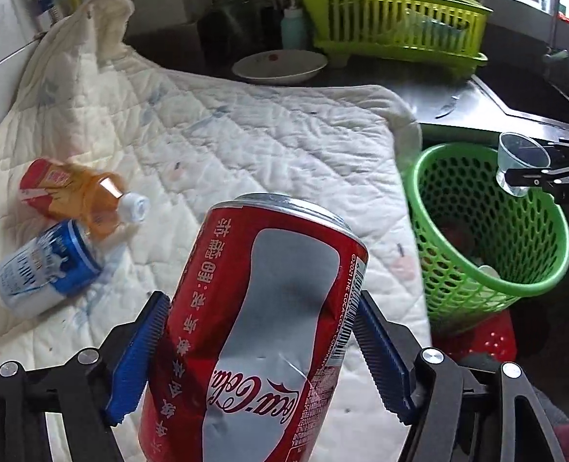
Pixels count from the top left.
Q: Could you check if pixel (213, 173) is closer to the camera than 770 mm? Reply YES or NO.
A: YES
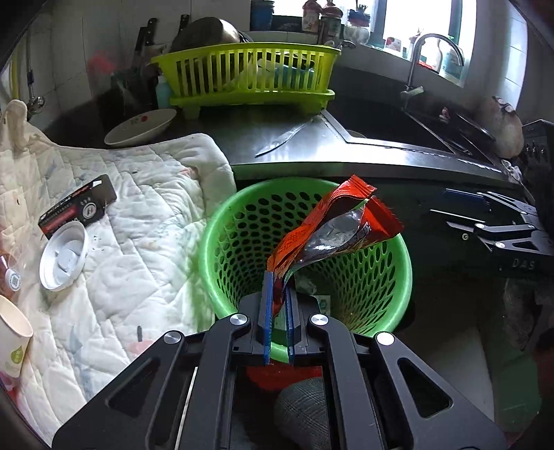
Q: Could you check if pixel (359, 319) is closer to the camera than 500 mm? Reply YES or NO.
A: YES
